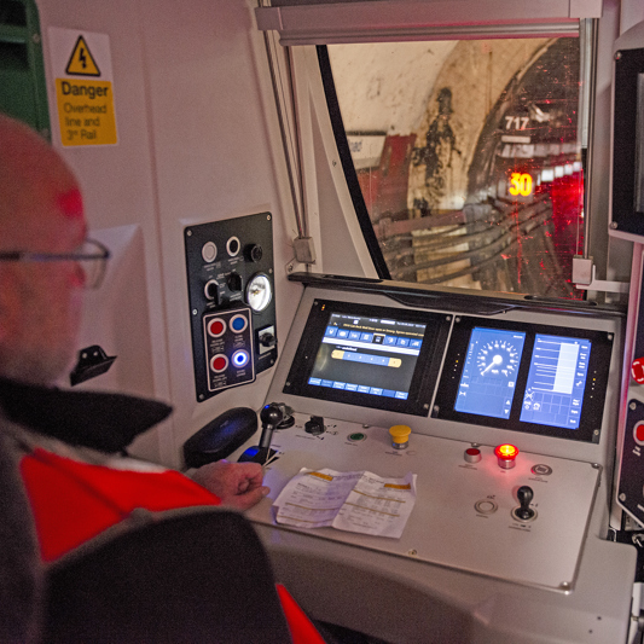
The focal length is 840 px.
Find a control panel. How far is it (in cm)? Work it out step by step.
Location: (452, 498)
Edge pixels: (271, 445), (585, 532)
Apparent span = √((585 − 271)² + (532 − 445)²) = 326 px
True span ≈ 57.3 cm
Depth = focal length × true span / apparent span = 840 × 57.3 / 326 = 147.6 cm
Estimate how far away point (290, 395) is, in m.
1.799
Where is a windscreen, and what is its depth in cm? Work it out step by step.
Location: (466, 158)
Edge pixels: (387, 42), (563, 296)
Apparent span = √((563 − 387)² + (296 − 42)²) = 309 px
True span ≈ 74.3 cm
Depth = focal length × true span / apparent span = 840 × 74.3 / 309 = 202.0 cm
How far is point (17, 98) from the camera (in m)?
1.223
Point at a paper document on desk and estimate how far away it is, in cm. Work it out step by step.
Location: (347, 502)
Edge pixels: (276, 499), (415, 503)
Apparent span = √((415 − 276)² + (503 − 499)²) = 139 px
True span ≈ 24.2 cm
Depth = focal length × true span / apparent span = 840 × 24.2 / 139 = 146.2 cm
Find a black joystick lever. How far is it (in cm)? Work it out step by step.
Location: (268, 427)
Edge pixels: (251, 462), (283, 404)
Apparent span = √((283 − 251)² + (462 − 404)²) = 66 px
True span ≈ 12.7 cm
Depth = focal length × true span / apparent span = 840 × 12.7 / 66 = 161.6 cm
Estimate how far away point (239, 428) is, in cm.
166.4
